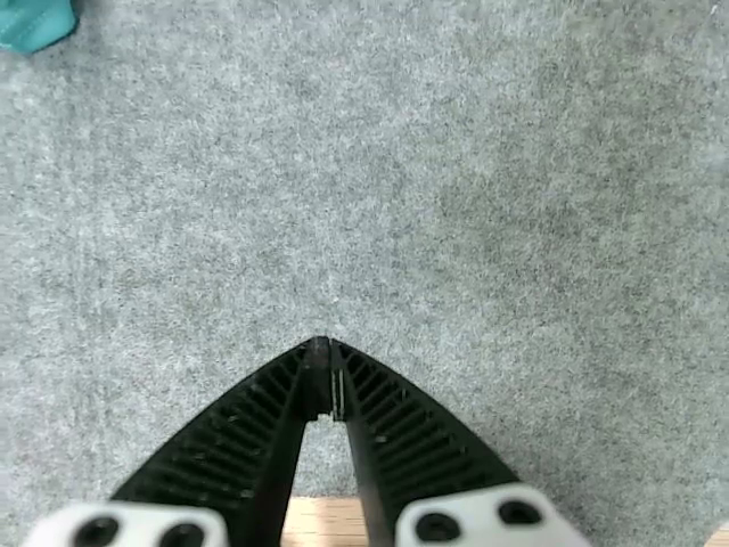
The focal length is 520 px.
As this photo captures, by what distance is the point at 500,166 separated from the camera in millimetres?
209

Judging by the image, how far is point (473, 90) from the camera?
206mm

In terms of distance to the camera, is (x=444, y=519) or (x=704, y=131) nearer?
(x=444, y=519)

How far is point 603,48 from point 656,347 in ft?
0.400

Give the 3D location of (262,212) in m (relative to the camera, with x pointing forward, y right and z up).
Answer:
(0.211, -0.036, 0.022)

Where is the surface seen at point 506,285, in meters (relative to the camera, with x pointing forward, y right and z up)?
(0.213, 0.064, -0.007)

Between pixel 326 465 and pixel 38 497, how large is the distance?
12.6cm

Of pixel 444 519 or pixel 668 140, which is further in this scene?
pixel 668 140

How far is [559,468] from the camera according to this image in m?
0.219

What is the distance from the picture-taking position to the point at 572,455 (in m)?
0.219

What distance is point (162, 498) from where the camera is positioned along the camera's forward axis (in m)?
0.079

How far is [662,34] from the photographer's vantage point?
203 millimetres

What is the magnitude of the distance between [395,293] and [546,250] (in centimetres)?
6.3

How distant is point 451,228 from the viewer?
8.29 inches

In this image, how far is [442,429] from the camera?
0.096 metres

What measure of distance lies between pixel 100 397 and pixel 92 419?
0.035 feet

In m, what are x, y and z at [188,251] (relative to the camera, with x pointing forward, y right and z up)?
(0.213, -0.067, 0.007)

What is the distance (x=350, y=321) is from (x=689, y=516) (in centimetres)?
16.8

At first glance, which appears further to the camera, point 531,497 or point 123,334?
point 123,334

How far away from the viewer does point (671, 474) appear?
219mm

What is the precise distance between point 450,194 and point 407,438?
5.26 inches
